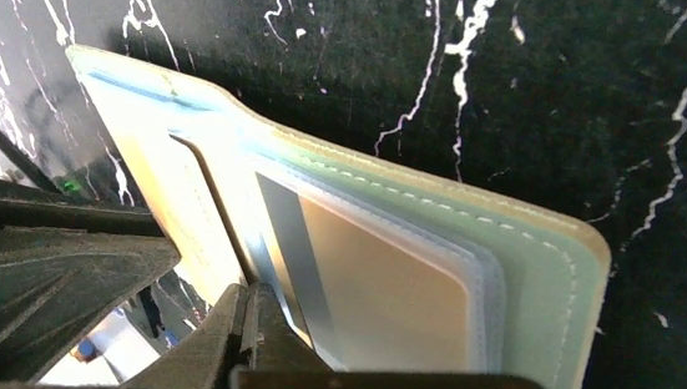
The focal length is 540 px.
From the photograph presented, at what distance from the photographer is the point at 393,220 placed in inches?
4.24

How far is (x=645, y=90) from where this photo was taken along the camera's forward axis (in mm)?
68

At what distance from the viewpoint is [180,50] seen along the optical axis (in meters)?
0.13

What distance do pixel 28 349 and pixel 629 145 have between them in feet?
0.56

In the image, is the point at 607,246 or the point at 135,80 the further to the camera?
the point at 135,80

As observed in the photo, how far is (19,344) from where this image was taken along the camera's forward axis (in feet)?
0.52

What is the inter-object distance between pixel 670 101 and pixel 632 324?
0.120 feet

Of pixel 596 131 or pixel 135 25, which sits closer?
pixel 596 131

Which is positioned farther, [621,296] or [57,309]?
[57,309]

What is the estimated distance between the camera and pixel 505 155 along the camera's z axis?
8.5 cm

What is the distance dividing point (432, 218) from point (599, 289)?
30 millimetres

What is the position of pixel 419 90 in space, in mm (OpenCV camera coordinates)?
(12, -16, 90)

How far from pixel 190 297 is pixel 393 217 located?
0.627 ft

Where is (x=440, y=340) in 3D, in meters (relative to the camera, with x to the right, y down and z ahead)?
(0.020, 0.031, 0.115)

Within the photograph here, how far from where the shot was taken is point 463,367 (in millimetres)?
114

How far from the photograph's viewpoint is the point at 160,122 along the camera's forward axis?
141mm

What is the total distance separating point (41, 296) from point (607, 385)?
147mm

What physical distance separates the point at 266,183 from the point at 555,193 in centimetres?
6.6

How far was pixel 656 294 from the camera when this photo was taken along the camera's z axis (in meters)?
0.08

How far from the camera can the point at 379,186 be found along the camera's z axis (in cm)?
10.5

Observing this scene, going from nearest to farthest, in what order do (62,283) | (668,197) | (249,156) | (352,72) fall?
1. (668,197)
2. (352,72)
3. (249,156)
4. (62,283)

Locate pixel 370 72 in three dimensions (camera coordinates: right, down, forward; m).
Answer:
(0.004, -0.020, 0.094)

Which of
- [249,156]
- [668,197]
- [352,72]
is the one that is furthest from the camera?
[249,156]
